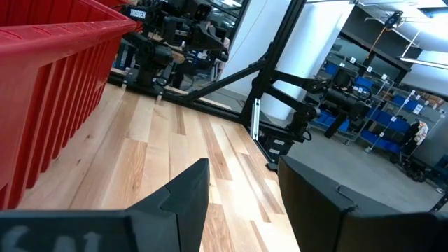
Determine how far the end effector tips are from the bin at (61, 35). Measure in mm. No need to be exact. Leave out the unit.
167

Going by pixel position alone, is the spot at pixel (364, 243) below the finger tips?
yes

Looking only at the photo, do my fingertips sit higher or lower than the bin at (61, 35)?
lower

